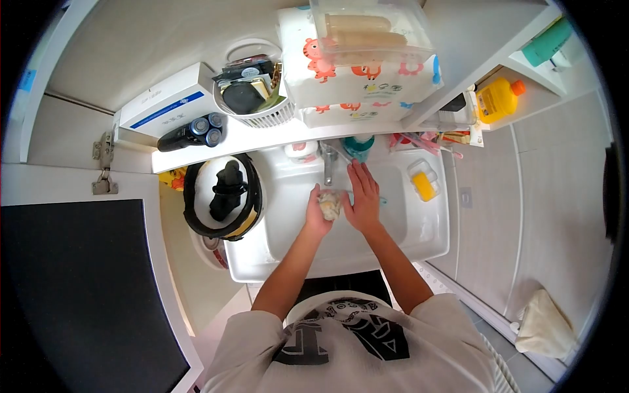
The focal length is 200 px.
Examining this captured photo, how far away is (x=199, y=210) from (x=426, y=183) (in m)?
0.719

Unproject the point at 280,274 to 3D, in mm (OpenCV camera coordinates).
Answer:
(-68, 191, 440)

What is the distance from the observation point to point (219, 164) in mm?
551

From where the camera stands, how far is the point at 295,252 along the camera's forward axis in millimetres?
479

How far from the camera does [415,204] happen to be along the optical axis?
2.071 feet

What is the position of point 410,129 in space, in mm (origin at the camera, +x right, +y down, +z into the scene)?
(166, -104, 293)

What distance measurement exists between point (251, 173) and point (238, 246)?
30.2cm

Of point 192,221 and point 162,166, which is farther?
point 192,221

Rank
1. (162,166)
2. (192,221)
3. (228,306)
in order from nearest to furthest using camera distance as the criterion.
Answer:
(162,166)
(192,221)
(228,306)

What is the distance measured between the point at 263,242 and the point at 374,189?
1.371 ft

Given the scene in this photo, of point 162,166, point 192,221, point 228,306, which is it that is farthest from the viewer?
point 228,306

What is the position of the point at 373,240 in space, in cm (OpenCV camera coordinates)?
(15.0, 11.5, 45.1)

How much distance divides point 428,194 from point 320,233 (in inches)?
15.84

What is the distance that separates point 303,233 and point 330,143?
23.6cm

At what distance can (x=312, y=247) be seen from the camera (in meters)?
0.493

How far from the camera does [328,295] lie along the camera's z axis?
0.558 m

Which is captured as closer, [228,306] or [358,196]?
[358,196]

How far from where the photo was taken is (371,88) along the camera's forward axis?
0.172 metres

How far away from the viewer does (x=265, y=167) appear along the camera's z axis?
2.100ft

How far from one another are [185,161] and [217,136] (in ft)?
0.469

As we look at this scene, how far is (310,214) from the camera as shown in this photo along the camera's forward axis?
21.01 inches

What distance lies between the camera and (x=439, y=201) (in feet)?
1.975
